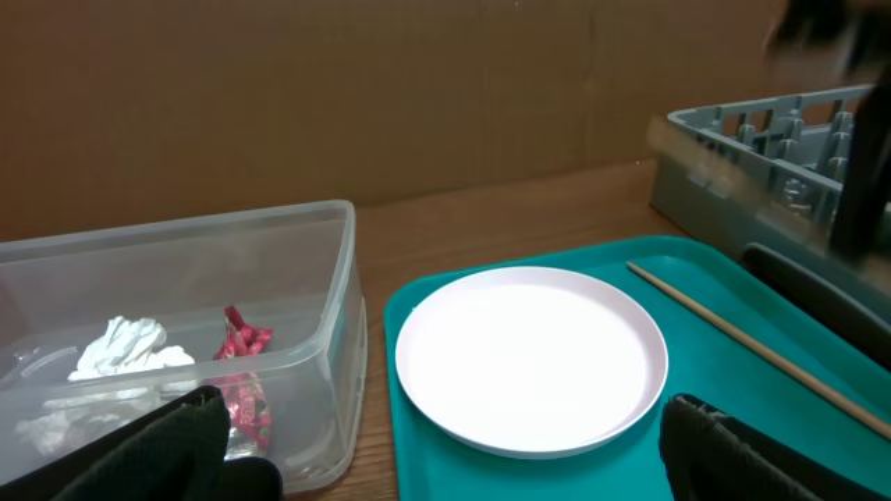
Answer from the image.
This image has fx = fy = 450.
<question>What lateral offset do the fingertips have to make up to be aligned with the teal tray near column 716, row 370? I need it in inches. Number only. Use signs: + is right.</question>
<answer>7.3</answer>
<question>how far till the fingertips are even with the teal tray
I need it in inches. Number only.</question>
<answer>6.7</answer>
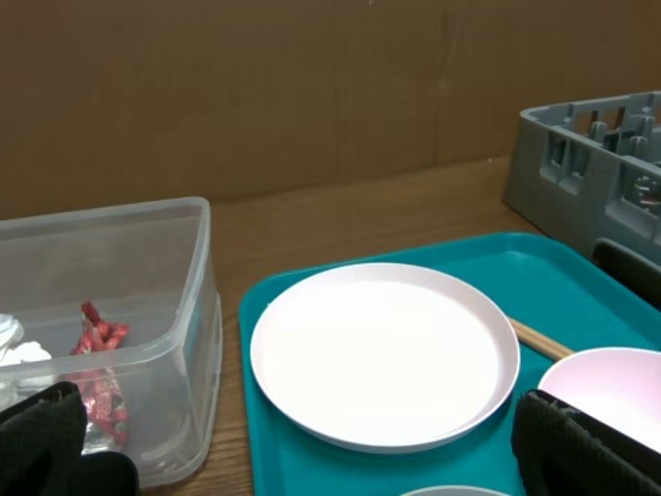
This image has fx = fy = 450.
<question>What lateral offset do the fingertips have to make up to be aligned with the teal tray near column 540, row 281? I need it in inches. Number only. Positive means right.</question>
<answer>8.3</answer>
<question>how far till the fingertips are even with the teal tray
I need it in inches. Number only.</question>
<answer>10.6</answer>
